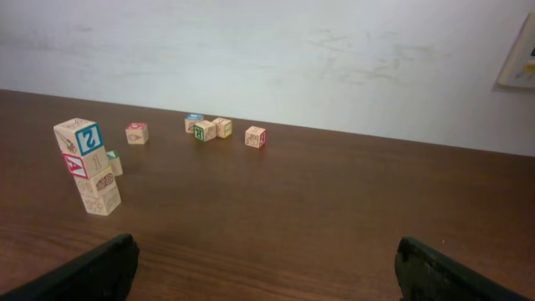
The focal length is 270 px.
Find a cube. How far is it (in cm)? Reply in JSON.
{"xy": [78, 136], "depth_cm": 28.3}
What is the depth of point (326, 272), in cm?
29.2
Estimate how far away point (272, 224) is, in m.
0.349
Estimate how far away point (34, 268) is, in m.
0.273
